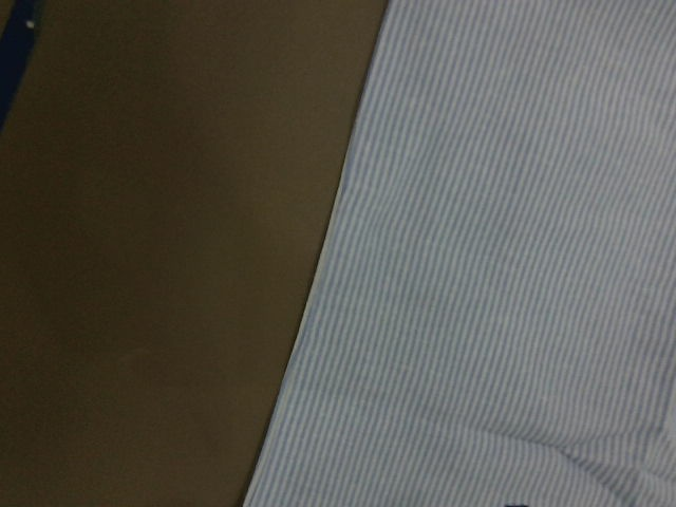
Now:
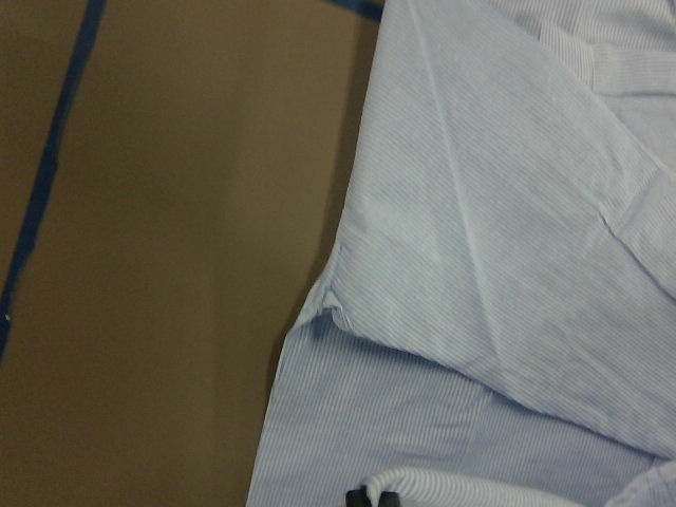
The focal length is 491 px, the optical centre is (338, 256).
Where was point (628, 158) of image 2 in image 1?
out of view
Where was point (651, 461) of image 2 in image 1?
out of view
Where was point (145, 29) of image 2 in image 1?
out of view
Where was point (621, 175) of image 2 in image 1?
out of view
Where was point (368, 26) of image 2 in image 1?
out of view
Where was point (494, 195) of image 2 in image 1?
out of view
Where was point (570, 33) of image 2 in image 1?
out of view
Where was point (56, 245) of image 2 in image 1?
out of view
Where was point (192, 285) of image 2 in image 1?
out of view
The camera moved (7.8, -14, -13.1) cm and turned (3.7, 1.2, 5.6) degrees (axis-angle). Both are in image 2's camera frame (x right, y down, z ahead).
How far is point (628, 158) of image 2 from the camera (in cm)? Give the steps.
Same point in image 1: out of view, so can't triangulate
Depth by eye ≈ 33.2 cm
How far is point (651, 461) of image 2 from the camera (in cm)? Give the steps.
Same point in image 1: out of view, so can't triangulate
Depth by eye ≈ 33.1 cm
